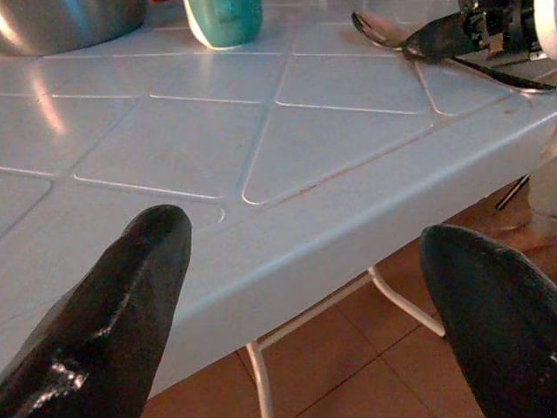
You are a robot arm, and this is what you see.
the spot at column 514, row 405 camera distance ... 2.5in
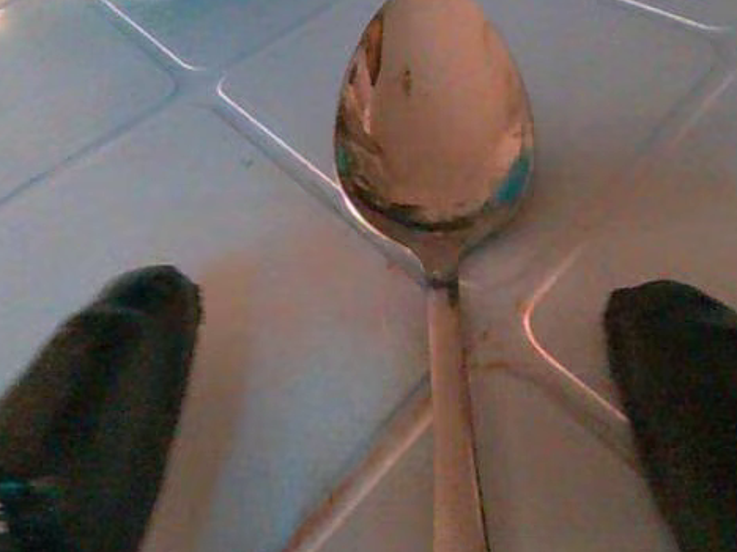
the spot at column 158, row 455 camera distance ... 3.3in
